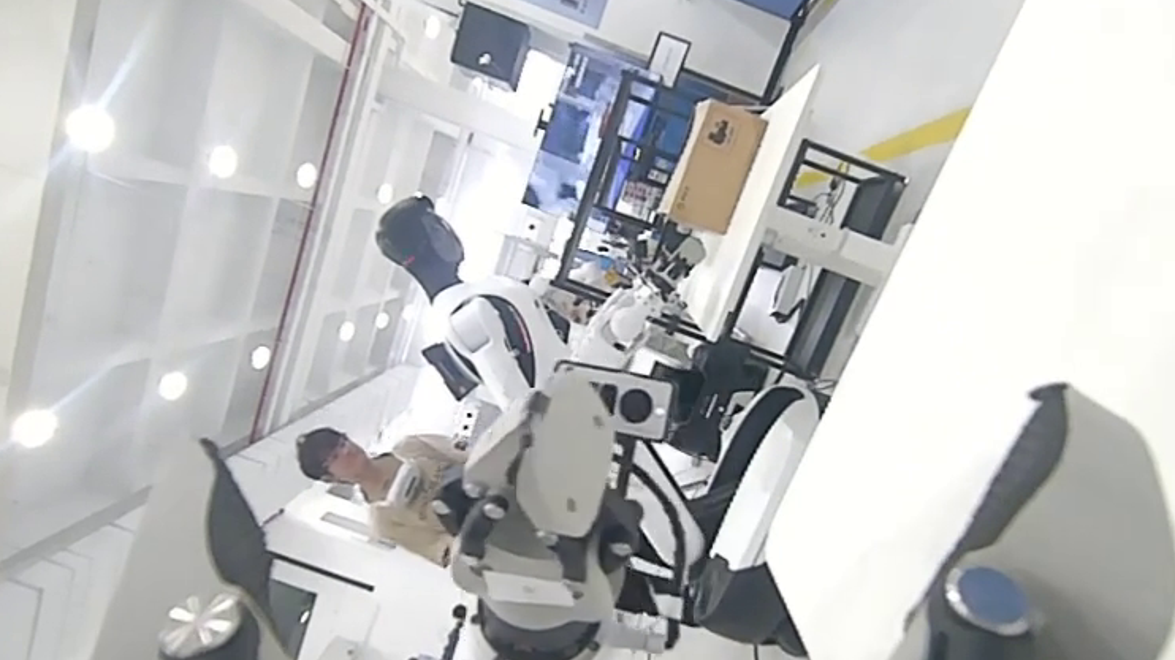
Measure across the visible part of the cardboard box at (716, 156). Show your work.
True span ≈ 33.4 cm
Endpoints: (691, 226), (735, 106)
Apparent span = sqrt((735 - 691)^2 + (226 - 106)^2) = 128 px
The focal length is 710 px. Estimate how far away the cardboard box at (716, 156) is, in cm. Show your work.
Distance from the camera = focal length * true span / apparent span = 710 * 33.4 / 128 = 185.3 cm
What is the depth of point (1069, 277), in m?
0.351
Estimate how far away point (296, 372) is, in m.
5.244
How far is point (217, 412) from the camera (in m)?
4.865
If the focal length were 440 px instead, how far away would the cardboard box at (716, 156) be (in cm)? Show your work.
Distance from the camera = focal length * true span / apparent span = 440 * 33.4 / 128 = 114.8 cm
